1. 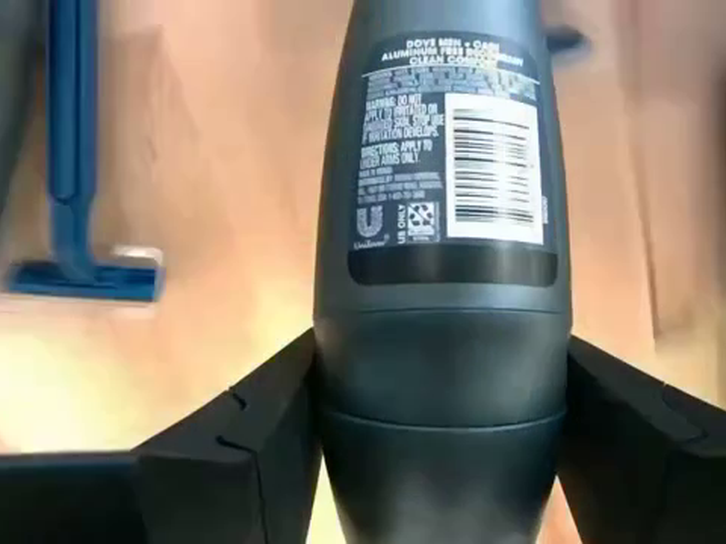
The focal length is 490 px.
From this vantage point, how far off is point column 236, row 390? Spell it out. Seventy-six millimetres
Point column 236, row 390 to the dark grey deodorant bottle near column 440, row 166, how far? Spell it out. Forty-six millimetres
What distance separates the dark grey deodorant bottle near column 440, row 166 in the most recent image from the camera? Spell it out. Seventy-five millimetres
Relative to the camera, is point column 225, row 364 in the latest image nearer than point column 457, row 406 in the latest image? Nope
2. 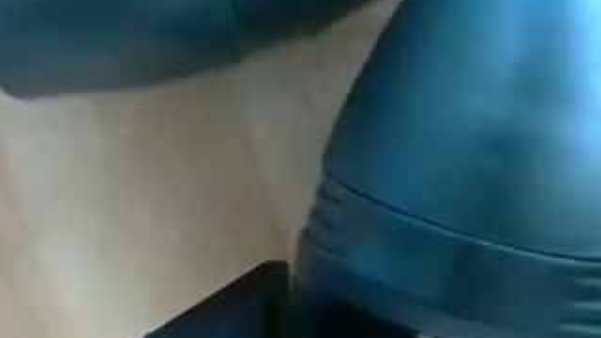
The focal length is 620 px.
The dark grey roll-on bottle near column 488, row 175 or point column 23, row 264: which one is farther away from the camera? Point column 23, row 264
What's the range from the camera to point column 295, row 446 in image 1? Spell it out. Seventy-three millimetres
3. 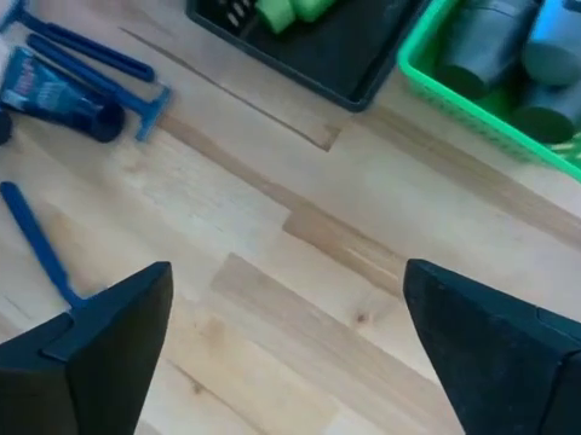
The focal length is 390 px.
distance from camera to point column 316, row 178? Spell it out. Two hundred fifty-eight millimetres
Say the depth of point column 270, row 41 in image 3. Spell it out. Two hundred fifty-six millimetres
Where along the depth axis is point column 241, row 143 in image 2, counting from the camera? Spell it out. One hundred thirteen millimetres
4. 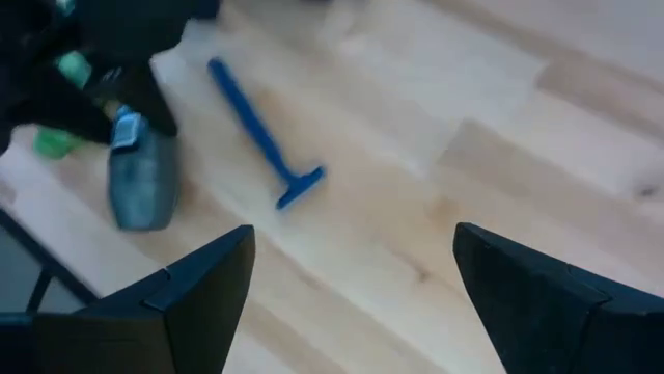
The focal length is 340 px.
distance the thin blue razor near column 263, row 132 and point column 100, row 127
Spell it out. One hundred twenty millimetres
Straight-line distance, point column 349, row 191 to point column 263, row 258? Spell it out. Seventy-nine millimetres
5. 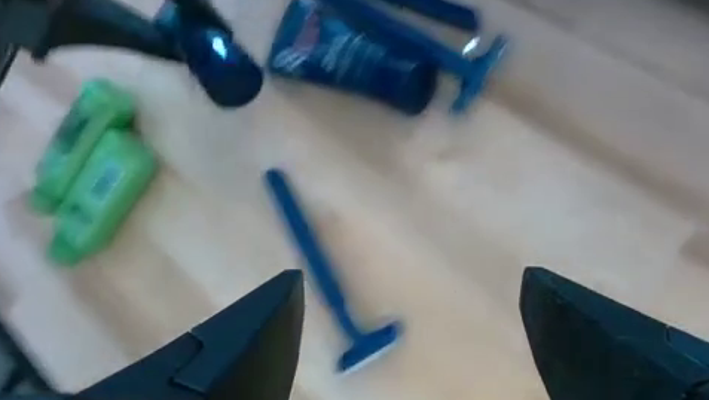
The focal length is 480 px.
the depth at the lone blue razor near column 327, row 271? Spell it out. Two hundred forty-eight millimetres
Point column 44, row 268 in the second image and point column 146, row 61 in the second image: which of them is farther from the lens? Point column 44, row 268 in the second image
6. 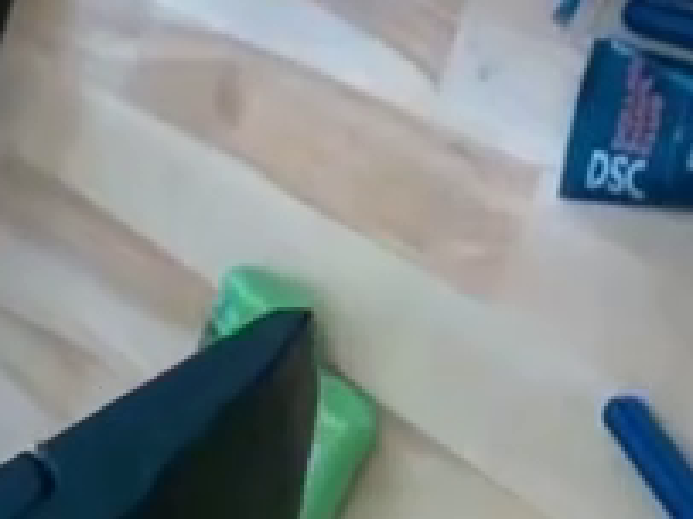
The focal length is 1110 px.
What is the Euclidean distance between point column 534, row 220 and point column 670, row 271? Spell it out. Forty-eight millimetres
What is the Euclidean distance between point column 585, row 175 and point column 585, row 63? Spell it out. Thirty-three millimetres
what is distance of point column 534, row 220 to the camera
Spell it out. Three hundred seventeen millimetres
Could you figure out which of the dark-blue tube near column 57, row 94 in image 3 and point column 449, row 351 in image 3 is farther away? The dark-blue tube near column 57, row 94 in image 3
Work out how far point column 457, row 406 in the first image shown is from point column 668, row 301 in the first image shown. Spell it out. One hundred forty-four millimetres
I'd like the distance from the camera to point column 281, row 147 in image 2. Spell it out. One hundred thirteen millimetres
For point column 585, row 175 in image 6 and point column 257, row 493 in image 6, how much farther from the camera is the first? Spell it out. Two hundred seven millimetres
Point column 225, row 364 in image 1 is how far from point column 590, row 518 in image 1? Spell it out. One hundred twenty-one millimetres
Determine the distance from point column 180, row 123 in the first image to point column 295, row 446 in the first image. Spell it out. One hundred ten millimetres
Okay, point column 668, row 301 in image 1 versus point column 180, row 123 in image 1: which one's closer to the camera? Point column 180, row 123 in image 1
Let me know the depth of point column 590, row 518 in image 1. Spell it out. Eighty-six millimetres
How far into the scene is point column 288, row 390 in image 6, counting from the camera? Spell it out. Ninety-seven millimetres
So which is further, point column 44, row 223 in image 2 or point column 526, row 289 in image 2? Point column 44, row 223 in image 2
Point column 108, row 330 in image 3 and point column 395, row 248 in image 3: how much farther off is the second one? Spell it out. One hundred eighty-nine millimetres
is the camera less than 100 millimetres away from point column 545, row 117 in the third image Nope
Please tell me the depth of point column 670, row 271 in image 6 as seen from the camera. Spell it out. Two hundred eighty-four millimetres
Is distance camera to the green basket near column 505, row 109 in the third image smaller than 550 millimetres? Yep
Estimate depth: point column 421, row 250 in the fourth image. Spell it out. Two hundred five millimetres
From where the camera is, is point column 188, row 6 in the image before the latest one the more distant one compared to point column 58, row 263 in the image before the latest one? Nope
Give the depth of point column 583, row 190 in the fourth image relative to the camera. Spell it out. One hundred seventy-seven millimetres
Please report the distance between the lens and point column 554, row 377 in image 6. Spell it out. Three hundred eight millimetres
